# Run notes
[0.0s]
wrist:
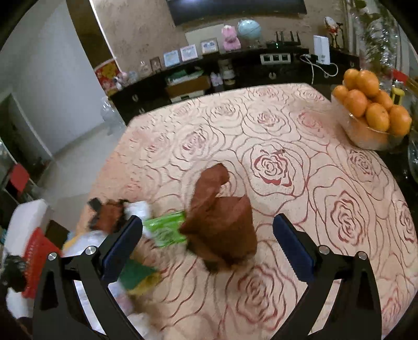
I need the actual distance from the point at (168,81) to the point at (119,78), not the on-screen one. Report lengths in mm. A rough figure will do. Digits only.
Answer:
477
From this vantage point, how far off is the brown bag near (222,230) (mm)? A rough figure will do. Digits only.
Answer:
128
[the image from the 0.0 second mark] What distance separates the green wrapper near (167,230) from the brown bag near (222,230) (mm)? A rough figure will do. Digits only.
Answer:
93
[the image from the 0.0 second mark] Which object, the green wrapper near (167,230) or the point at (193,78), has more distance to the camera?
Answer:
point at (193,78)
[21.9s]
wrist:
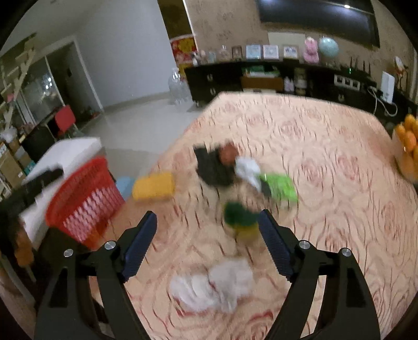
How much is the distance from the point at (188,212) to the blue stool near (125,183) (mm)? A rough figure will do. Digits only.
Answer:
366
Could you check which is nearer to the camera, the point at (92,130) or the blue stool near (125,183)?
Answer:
blue stool near (125,183)
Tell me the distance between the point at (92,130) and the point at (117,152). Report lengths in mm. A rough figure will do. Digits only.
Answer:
1494
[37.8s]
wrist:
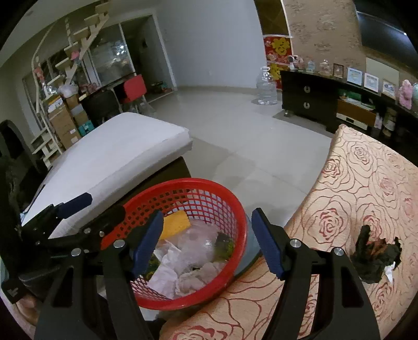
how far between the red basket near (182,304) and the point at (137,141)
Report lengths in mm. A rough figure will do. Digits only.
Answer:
519
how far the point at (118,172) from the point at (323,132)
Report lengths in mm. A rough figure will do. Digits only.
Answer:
1365
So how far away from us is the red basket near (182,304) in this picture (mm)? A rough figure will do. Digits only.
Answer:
108
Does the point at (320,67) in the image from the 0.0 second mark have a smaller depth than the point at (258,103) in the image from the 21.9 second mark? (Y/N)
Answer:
N
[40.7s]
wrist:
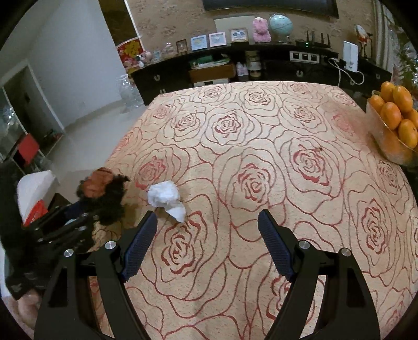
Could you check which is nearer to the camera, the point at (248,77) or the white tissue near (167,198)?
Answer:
white tissue near (167,198)
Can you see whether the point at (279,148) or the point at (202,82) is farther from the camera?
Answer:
point at (202,82)
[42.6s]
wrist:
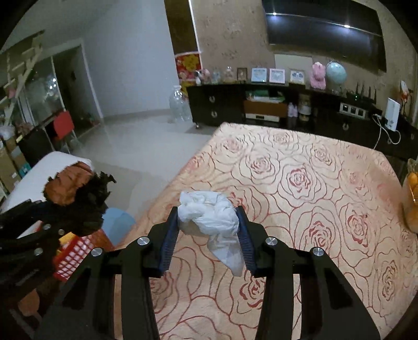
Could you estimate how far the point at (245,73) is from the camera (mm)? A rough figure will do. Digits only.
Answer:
1092
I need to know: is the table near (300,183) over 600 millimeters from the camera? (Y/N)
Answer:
N
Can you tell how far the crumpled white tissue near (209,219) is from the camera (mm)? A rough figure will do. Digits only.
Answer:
102
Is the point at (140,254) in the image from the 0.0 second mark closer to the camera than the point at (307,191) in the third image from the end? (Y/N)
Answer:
Y
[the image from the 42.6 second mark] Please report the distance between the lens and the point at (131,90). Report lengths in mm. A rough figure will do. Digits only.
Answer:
2185
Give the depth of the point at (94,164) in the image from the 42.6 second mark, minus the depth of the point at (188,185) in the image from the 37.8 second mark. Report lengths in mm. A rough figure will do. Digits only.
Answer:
1157
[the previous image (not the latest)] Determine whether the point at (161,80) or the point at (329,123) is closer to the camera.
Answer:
point at (329,123)
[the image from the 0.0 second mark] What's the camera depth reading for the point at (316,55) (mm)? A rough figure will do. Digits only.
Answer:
772
